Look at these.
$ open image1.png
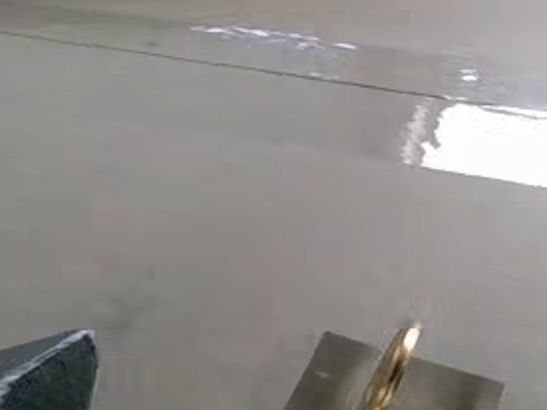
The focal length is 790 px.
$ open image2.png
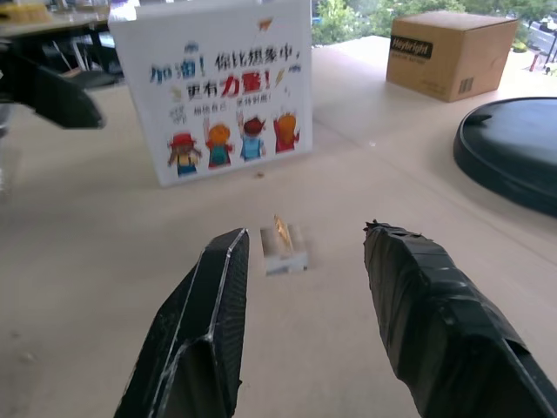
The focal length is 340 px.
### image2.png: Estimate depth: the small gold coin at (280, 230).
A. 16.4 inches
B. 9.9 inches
B

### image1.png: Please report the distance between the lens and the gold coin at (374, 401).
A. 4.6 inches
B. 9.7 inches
A

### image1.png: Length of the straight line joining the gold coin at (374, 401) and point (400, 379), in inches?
0.3 inches

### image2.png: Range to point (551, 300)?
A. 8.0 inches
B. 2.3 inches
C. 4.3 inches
A

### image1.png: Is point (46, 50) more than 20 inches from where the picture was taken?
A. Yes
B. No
B

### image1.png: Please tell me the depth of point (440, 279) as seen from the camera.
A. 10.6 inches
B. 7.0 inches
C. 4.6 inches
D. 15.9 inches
B

